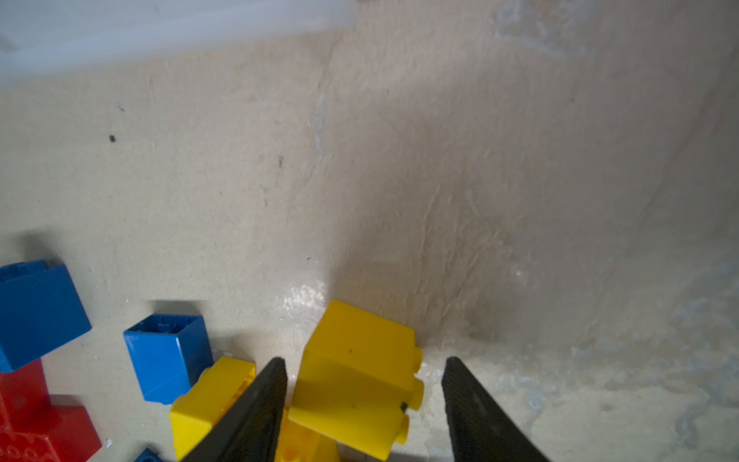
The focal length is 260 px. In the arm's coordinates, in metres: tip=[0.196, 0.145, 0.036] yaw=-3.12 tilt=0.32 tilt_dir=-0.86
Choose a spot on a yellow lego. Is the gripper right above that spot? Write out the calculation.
Yellow lego: at (360, 376)
Where the gripper would land: (362, 376)
Error right in the image: about 0.000 m
Error up in the image: about 0.005 m
Image right, in the arm's axes = (cos(yaw), sin(yaw)) = (cos(-3.12), sin(-3.12)) = (-1.000, -0.022)
Image up, in the arm's axes = (-sin(yaw), cos(yaw)) = (0.022, -1.000)
Move = error right * image right + error up * image up = 0.000 * (-1.000, -0.022) + 0.005 * (0.022, -1.000) = (0.000, -0.005) m
Target = tip + move = (0.196, 0.145) + (0.000, -0.005) = (0.196, 0.140) m
Length of the move = sqrt(0.000^2 + (-0.005)^2) = 0.005 m
Lined up (within 0.02 m)? 0.005 < 0.02, so yes
